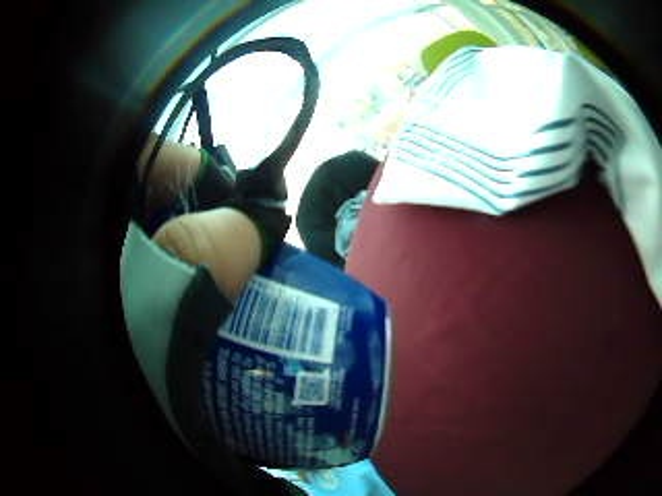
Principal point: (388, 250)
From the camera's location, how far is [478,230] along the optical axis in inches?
4.78

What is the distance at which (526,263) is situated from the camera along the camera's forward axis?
0.290 feet

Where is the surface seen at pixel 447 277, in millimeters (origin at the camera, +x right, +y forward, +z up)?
(48, 130, -22)

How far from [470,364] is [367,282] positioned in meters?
0.153

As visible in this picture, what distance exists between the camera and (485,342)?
0.092 metres

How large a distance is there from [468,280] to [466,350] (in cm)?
5.2

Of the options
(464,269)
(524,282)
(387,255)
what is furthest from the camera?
(387,255)

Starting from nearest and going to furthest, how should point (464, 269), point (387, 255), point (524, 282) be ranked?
point (524, 282)
point (464, 269)
point (387, 255)

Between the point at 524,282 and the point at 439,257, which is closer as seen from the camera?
the point at 524,282

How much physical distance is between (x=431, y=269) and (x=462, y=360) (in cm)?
8.0

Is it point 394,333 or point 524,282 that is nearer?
point 524,282

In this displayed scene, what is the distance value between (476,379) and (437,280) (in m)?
0.086

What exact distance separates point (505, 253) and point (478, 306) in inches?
1.68

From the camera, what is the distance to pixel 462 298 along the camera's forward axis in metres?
0.114

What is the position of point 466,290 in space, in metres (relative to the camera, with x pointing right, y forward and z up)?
(0.058, 0.115, -0.030)

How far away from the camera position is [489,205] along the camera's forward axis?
110mm

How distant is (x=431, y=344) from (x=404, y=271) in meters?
0.075

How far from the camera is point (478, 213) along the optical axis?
0.124 metres

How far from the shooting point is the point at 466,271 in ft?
0.396

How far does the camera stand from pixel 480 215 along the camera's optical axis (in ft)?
0.400

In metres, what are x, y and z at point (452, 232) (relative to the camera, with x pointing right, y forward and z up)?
(0.055, 0.140, 0.015)

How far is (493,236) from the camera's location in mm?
112

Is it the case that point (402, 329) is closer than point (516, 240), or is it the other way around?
point (516, 240)
